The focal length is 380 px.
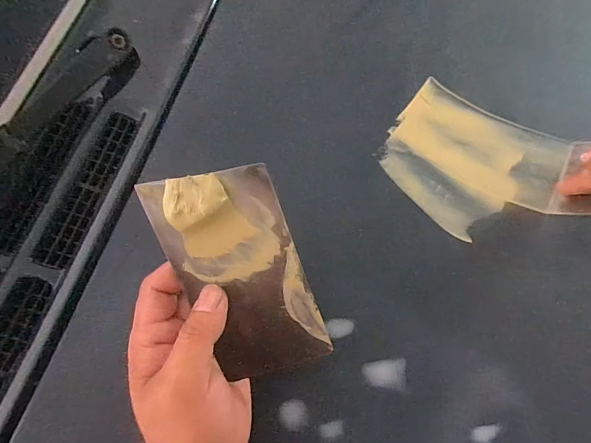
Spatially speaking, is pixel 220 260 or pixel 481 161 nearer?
pixel 220 260

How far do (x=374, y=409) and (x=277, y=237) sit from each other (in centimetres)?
14.6

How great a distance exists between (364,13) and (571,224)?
0.272 meters

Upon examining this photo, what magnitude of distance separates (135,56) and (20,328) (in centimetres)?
26.3

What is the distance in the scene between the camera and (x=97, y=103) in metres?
0.361

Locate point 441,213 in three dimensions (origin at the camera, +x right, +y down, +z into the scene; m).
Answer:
(0.118, -0.006, 0.310)

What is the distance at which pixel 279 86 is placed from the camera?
349 millimetres

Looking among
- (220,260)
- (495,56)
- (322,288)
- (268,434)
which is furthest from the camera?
(495,56)

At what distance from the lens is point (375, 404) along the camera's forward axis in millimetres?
270

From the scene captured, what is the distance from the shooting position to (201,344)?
21.1 cm

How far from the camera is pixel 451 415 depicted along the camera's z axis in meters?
0.266

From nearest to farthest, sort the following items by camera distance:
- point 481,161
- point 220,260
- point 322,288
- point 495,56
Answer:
1. point 220,260
2. point 322,288
3. point 481,161
4. point 495,56

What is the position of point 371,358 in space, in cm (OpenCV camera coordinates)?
(5.5, 10.0, 27.9)

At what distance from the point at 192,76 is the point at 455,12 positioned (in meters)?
0.271

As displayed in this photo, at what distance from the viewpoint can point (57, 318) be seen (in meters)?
0.296

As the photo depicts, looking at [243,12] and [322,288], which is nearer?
[322,288]

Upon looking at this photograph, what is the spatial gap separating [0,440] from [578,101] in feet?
1.748

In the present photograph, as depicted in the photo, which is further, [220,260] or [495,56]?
[495,56]

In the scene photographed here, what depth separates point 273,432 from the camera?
0.839 feet

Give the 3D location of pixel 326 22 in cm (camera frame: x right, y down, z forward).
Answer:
(3.1, -19.9, 38.3)

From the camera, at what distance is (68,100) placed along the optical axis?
0.354 meters

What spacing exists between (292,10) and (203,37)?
0.094 meters

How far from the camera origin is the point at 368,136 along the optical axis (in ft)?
1.100
